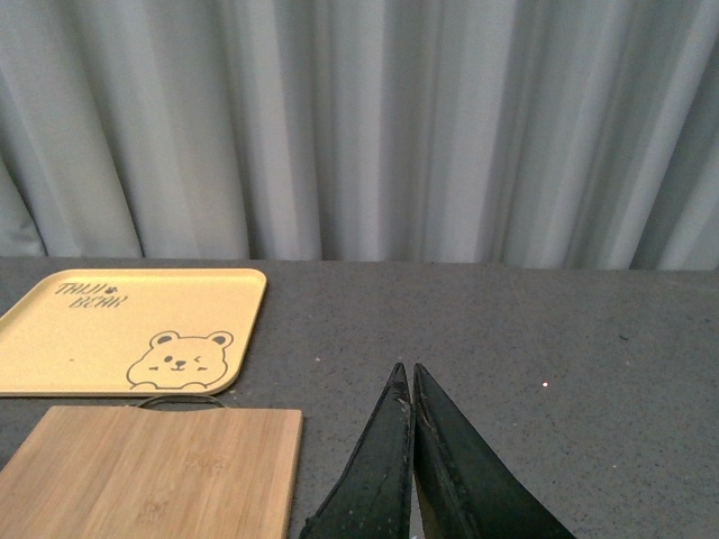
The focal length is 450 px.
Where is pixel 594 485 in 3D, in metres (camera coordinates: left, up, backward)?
(-0.193, -0.173, -0.364)

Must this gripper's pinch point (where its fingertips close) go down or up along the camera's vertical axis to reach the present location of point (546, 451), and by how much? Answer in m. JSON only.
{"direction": "down", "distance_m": 0.134}

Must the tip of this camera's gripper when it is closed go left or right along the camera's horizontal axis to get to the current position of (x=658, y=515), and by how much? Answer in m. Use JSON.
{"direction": "right", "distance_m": 0.223}

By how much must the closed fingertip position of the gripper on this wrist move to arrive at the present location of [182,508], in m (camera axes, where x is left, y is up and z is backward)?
(0.140, -0.151, -0.229)

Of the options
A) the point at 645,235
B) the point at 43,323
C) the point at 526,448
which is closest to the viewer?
the point at 526,448

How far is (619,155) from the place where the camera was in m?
0.606

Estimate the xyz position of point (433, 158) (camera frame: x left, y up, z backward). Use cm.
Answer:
(-10.2, 16.3, -62.7)

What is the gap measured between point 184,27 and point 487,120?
0.376 meters

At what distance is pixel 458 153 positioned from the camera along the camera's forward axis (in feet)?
1.964

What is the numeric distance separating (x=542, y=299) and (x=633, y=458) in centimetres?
24.3

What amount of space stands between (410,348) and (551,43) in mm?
408

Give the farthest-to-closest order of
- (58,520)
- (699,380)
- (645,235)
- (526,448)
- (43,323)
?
(645,235) → (43,323) → (699,380) → (526,448) → (58,520)

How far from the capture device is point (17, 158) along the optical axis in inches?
24.14

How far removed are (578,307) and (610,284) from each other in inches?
3.42

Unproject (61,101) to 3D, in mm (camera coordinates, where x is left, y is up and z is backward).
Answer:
(366, 212, -543)

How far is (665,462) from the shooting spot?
382 mm

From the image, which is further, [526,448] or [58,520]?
[526,448]

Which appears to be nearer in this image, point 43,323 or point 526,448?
point 526,448

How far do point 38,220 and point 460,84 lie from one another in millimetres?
639

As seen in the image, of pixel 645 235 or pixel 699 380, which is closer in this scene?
pixel 699 380

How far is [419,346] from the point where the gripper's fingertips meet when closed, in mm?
417

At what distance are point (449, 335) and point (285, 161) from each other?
311 mm

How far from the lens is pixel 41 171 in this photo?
609mm

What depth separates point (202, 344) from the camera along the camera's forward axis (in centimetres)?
51.3

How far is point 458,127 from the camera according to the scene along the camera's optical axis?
0.582 metres

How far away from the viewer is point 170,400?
0.440 metres

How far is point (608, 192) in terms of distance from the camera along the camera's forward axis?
63.4 centimetres
